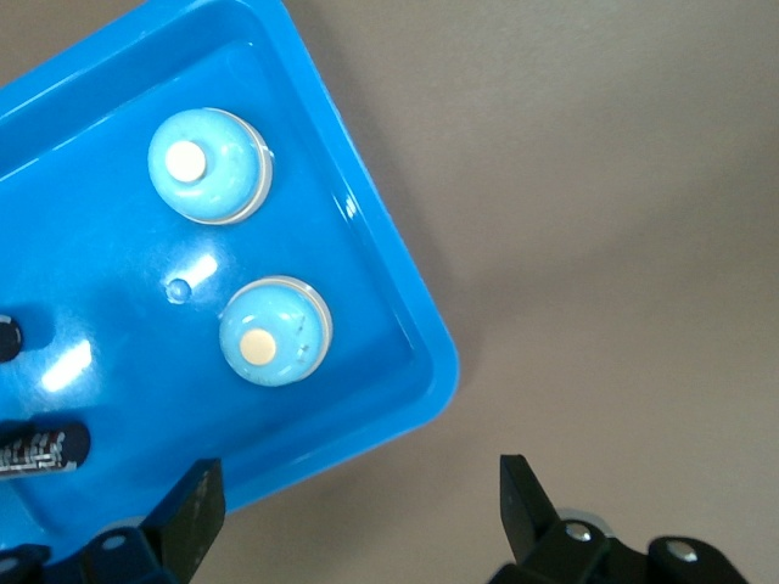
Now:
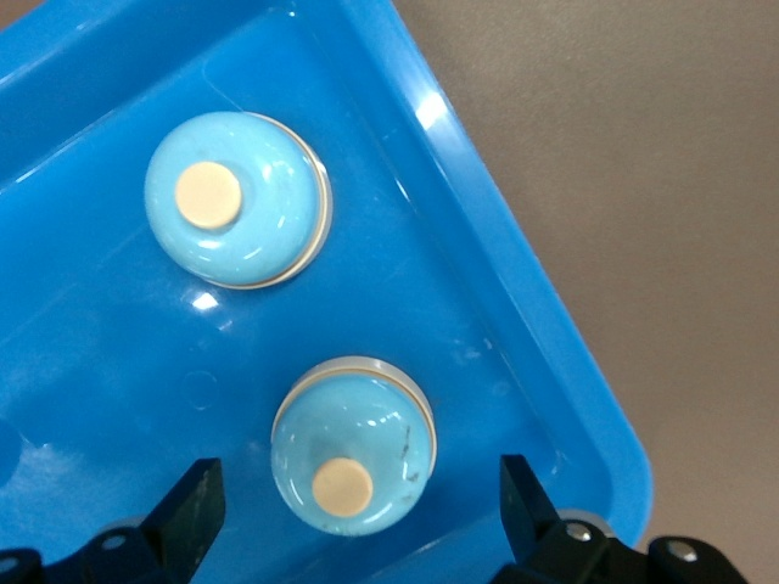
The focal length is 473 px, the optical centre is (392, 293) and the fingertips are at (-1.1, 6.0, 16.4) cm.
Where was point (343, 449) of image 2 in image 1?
[260, 325]
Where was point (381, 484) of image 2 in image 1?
[283, 348]
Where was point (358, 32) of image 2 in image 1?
[284, 66]
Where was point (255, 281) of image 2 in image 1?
[215, 219]
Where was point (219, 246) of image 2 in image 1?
[192, 194]
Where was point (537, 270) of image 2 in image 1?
[389, 223]
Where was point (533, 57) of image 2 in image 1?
[410, 83]
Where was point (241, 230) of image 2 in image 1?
[205, 184]
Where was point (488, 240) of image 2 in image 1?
[362, 202]
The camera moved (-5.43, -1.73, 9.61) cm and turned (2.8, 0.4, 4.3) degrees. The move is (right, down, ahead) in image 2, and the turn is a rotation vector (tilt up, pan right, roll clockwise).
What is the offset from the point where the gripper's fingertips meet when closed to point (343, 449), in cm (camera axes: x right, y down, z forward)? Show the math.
In image 1: (260, 325)
Lens distortion: small
Without the rotation = (260, 325) rotated by (-2.8, -0.4, -4.3) degrees = (259, 358)
Disparity in y = 358 - 449 = -91 px
Pixels from centre = 358 - 293 = 65 px
Depth = (focal length · move down - pixels from centre · move ahead) / disparity = (473 · (-1.73) - 65 · 9.61) / (-91) = (-818.29 - 624.65) / (-91) = -1442.94 / (-91) = 15.9 cm
Right of the camera = (x - centre x) · depth / focal length = (343 - 392) · 15.9 / 473 = -1.6 cm
Down from the camera = (y - centre y) · depth / focal length = (449 - 293) · 15.9 / 473 = 5.2 cm
Offset = (right, down, depth) - fingertips = (-1.6, 5.2, 15.9) - (-1.1, 6.0, 16.4) = (-0.5, -0.8, -0.5) cm
Between the fingers? yes
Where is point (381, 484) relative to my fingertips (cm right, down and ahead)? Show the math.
In image 1: (283, 348)
Lens distortion: small
Without the rotation = (283, 348) rotated by (-2.8, -0.4, -4.3) degrees = (284, 380)
Disparity in y = 380 - 484 = -104 px
Pixels from centre = 380 - 293 = 87 px
Depth = (focal length · move down - pixels from centre · move ahead) / disparity = (473 · (-1.73) - 87 · 9.61) / (-104) = (-818.29 - 836.07) / (-104) = -1654.36 / (-104) = 15.9 cm
Right of the camera = (x - centre x) · depth / focal length = (381 - 392) · 15.9 / 473 = -0.4 cm
Down from the camera = (y - centre y) · depth / focal length = (484 - 293) · 15.9 / 473 = 6.4 cm
Offset = (right, down, depth) - fingertips = (-0.4, 6.4, 15.9) - (-1.1, 6.0, 16.4) = (0.7, 0.4, -0.5) cm
Between the fingers? yes
